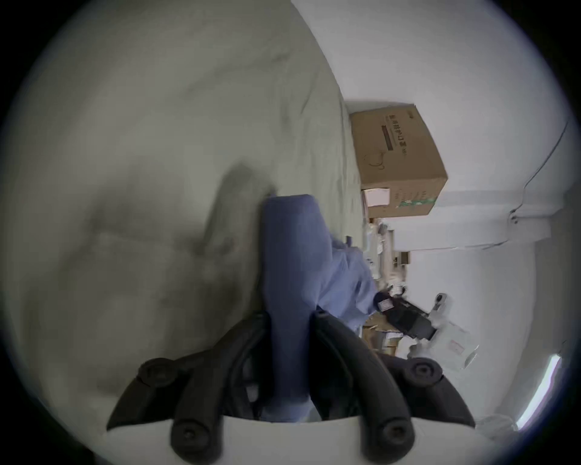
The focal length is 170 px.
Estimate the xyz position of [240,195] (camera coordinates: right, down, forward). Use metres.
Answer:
(-0.030, -0.023, 0.099)

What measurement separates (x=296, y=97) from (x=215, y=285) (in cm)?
22.6

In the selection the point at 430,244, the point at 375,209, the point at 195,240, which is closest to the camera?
the point at 195,240

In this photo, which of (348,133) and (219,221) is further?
(348,133)

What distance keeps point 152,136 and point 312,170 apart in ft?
0.589

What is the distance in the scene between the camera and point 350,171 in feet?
1.667

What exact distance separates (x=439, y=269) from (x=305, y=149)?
11.422ft

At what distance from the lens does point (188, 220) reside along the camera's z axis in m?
0.070

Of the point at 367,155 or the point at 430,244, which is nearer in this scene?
the point at 367,155

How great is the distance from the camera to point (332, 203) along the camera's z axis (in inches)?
10.65

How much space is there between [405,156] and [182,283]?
102.9 centimetres

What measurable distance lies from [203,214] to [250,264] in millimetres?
44

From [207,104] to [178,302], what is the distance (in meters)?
0.105

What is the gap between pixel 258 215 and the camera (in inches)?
4.48

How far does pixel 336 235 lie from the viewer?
0.928ft

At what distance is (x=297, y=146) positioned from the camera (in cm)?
17.0

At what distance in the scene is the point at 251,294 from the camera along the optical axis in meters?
0.106

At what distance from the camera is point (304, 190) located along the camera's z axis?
0.179 m

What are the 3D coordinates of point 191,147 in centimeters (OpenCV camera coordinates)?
(-4.8, -4.2, 6.8)

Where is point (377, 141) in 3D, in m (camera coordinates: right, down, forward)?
(0.504, -0.534, 0.825)

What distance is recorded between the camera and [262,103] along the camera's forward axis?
0.116 m

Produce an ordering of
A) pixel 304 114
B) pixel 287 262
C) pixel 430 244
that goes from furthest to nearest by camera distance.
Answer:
pixel 430 244 → pixel 304 114 → pixel 287 262

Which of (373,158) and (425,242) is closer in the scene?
(373,158)
